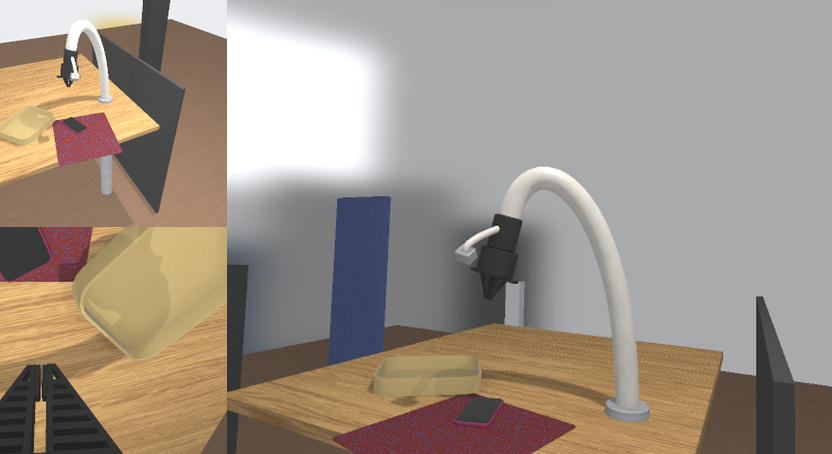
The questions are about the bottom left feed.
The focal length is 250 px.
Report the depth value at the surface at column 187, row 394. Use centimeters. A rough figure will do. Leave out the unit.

68

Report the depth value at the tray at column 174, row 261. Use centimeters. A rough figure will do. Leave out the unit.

39

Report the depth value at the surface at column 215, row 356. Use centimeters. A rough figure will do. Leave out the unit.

61

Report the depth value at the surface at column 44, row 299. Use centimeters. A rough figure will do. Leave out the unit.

34

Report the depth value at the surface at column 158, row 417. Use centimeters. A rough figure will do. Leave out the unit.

70

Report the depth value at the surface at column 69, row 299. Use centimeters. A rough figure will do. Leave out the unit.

36

